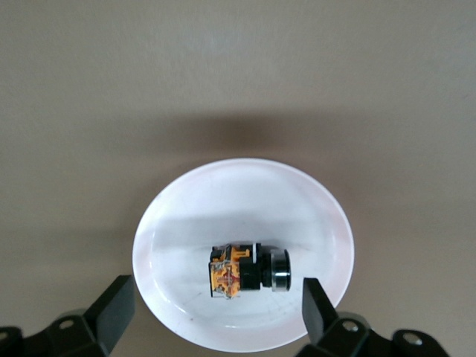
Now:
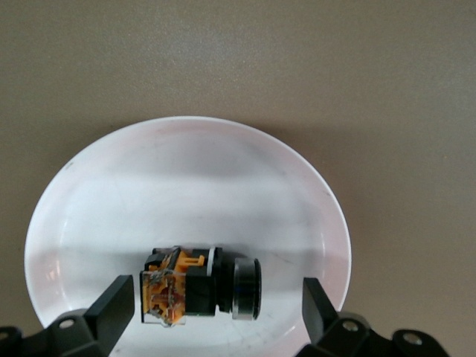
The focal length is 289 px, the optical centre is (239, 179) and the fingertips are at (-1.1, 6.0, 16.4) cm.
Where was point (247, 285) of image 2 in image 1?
[280, 267]
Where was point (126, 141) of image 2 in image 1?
[191, 178]
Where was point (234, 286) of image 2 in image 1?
[272, 269]
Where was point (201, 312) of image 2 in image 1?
[250, 288]
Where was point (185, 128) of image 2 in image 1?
[230, 165]
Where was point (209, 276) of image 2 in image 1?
[254, 263]
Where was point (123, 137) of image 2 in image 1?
[189, 176]
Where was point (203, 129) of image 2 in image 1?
[242, 165]
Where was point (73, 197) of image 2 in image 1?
[158, 216]
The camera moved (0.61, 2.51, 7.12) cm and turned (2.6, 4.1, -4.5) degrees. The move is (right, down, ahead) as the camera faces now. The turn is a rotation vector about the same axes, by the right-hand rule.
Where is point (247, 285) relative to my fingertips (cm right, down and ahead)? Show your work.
In image 1: (280, 267)
Lens distortion: small
With the camera's turn undone = (280, 267) rotated by (-2.6, -4.1, 4.5) degrees = (252, 283)
Shift in x = 252 − 247 = 5 px, too small to triangulate
Estimated depth ≈ 15.9 cm
Right of the camera = (x − centre x) × depth / focal length = (247 − 239) × 15.9 / 289 = 0.4 cm
Down from the camera = (y − centre y) × depth / focal length = (285 − 179) × 15.9 / 289 = 5.8 cm
From the fingertips = (right, down, depth) − fingertips = (0.4, 5.8, 15.9) − (-1.1, 6.0, 16.4) = (1.5, -0.2, -0.5) cm
Between the fingers? yes
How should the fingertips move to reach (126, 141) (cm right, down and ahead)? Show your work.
In image 1: (191, 178)
Lens distortion: small
With the camera's turn undone = (191, 178) rotated by (-2.6, -4.1, 4.5) degrees = (169, 187)
Shift in y = 187 − 141 = 46 px
Pixels from centre = 187 − 179 = 8 px
Depth = (focal length × move down − pixels from centre × move ahead) / shift = (289 × 2.51 − 8 × 7.12) / 46 = (725.39 − 56.96) / 46 = 668.43 / 46 = 14.5 cm
Right of the camera = (x − centre x) × depth / focal length = (126 − 239) × 14.5 / 289 = -5.7 cm
Down from the camera = (y − centre y) × depth / focal length = (141 − 179) × 14.5 / 289 = -1.9 cm
From the fingertips = (right, down, depth) − fingertips = (-5.7, -1.9, 14.5) − (-1.1, 6.0, 16.4) = (-4.6, -7.9, -1.9) cm
Between the fingers? no
